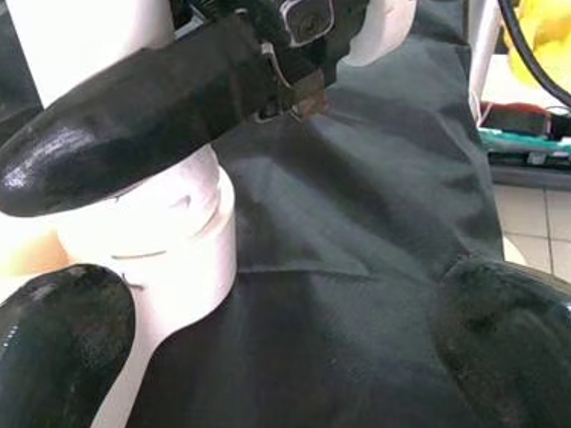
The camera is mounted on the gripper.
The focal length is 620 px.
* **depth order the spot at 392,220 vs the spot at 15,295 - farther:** spot at 392,220
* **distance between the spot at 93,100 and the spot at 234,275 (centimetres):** 12.2
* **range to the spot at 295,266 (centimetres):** 24.6
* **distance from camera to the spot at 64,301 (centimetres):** 8.1
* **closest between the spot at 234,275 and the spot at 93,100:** spot at 93,100
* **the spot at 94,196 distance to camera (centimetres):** 13.6
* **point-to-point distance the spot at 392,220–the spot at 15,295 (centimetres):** 20.0
